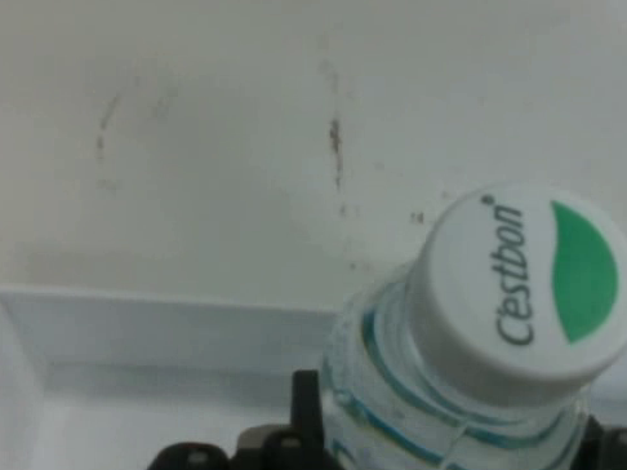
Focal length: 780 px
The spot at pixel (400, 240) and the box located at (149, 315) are 137 mm apart.
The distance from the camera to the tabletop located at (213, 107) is 401 mm.
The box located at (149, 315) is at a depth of 284 mm.
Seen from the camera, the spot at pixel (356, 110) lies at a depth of 405 mm.
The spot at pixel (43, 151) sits 384 mm from the camera.
